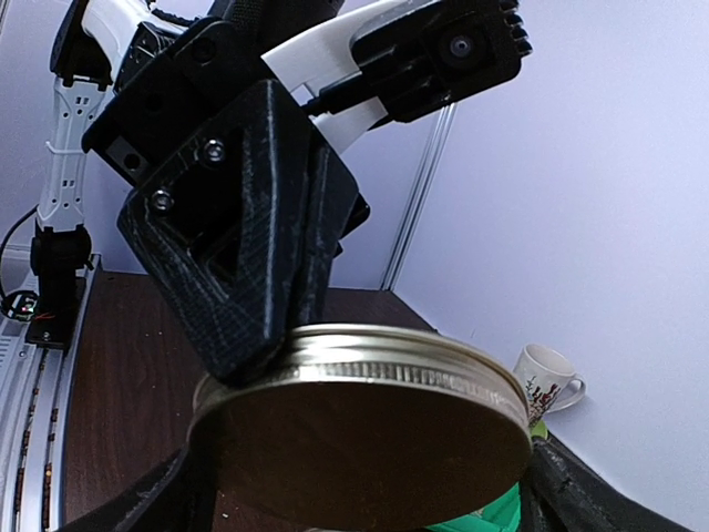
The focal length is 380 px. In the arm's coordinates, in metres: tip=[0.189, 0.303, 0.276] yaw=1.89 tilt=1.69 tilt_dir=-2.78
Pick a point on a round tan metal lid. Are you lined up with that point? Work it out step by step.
Round tan metal lid: at (380, 427)
Going straight down, the gripper lands at: (345, 507)
Offset right in the picture ≈ -0.005 m (as if seen from straight overhead; perspective puts the point's pixel right of the landing spot)
Offset up in the picture ≈ -0.014 m (as if seen from straight overhead; perspective puts the point's pixel above the landing spot)
Picture right, in the arm's axes = (cos(yaw), sin(yaw)) = (cos(1.89), sin(1.89)) = (-0.314, 0.949)
Picture up, in the arm's axes = (-sin(yaw), cos(yaw)) = (-0.949, -0.314)
Move = offset right × picture right + offset up × picture up = -0.005 × (-0.314, 0.949) + (-0.014) × (-0.949, -0.314) = (0.015, 0.000) m
New position = tip + move = (0.189, 0.303) + (0.015, 0.000) = (0.204, 0.303) m
Length of the move = √(0.015² + 0.000²) = 0.015 m
Lined up (within 0.02 m)? 0.015 < 0.02, so yes
